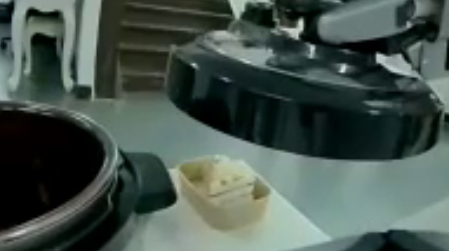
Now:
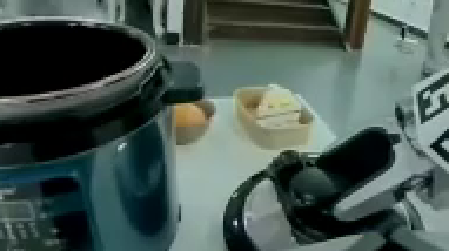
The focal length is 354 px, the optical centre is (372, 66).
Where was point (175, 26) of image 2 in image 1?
[86, 79]
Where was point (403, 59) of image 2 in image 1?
hidden
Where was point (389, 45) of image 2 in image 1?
hidden
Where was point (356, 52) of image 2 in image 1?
hidden
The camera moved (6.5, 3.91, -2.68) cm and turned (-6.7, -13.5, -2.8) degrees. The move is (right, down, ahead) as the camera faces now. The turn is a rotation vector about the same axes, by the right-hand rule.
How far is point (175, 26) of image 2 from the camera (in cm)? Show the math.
Match in image 1: (86, 79)
Lens distortion: too large to triangulate
Depth by eye ≈ 234.0 cm
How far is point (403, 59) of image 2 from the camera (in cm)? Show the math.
Match in image 1: hidden, so can't triangulate
Depth by eye ≈ 320.1 cm
